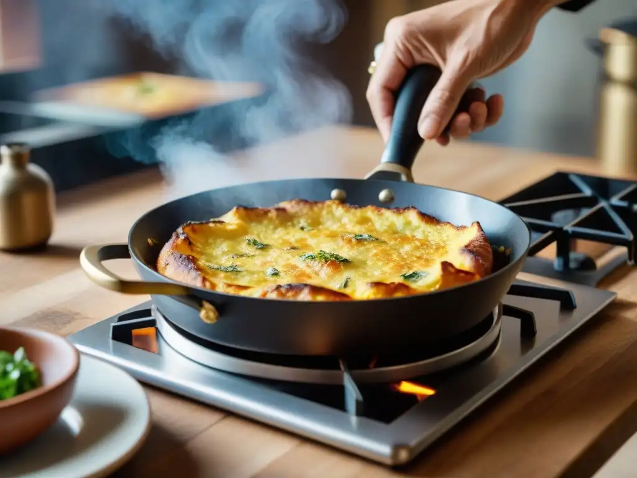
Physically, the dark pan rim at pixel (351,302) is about 28.1 centimeters in length.
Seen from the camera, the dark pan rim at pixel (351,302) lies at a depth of 79.2 centimeters.
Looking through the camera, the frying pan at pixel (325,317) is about 80.0 centimeters away.
